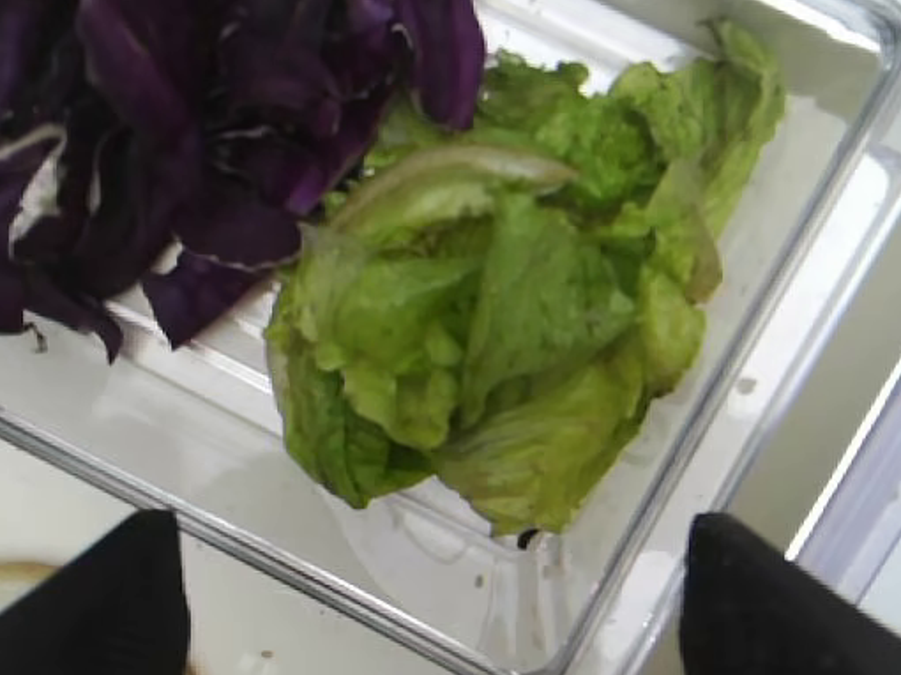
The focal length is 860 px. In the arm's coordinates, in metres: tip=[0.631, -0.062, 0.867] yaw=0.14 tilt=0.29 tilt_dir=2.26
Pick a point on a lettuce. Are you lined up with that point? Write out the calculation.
Lettuce: at (504, 334)
Going straight down, the gripper lands at: (481, 451)
Offset right in the image ~ 0.006 m
Offset up in the image ~ 0.028 m
Image right, in the arm's axes = (cos(yaw), sin(yaw)) = (cos(0.14), sin(0.14)) = (0.990, 0.140)
Image up, in the arm's axes = (-sin(yaw), cos(yaw)) = (-0.140, 0.990)
Move = offset right * image right + offset up * image up = 0.006 * (0.990, 0.140) + 0.028 * (-0.140, 0.990) = (0.002, 0.029) m
Target = tip + move = (0.631, -0.062) + (0.002, 0.029) = (0.633, -0.033) m
Length of the move = sqrt(0.002**2 + 0.029**2) = 0.029 m
Lined up (within 0.02 m)? 0.029 >= 0.02, so no
